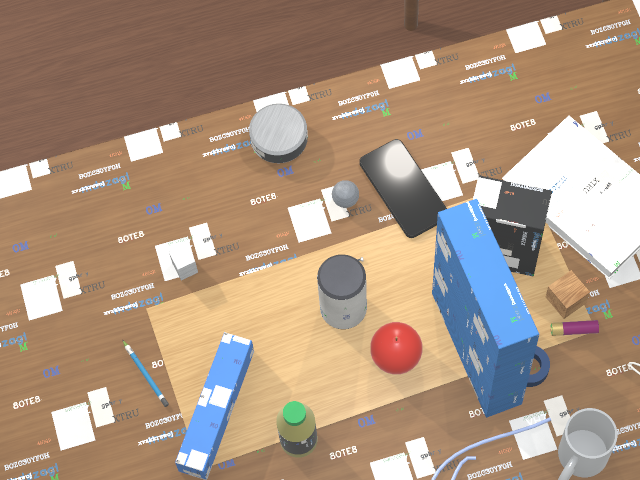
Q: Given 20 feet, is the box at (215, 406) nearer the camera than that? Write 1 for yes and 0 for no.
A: 1
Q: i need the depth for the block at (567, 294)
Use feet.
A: 7.5
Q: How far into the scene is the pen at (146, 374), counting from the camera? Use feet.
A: 7.5
